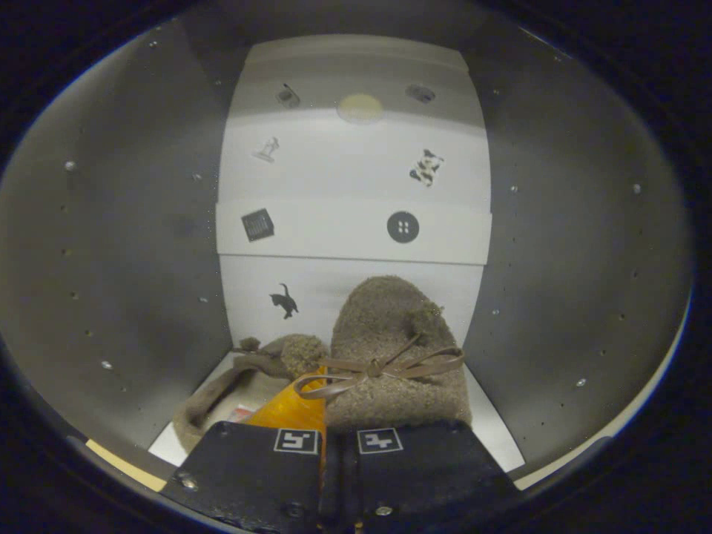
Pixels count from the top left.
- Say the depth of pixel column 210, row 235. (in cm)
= 25.5
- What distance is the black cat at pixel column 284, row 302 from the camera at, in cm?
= 29.7
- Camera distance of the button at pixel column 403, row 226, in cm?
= 27.4
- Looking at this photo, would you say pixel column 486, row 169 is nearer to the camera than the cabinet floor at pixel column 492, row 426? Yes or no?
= no
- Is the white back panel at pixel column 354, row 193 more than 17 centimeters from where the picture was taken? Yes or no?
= yes
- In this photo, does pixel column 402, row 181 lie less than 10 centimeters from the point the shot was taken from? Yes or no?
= no
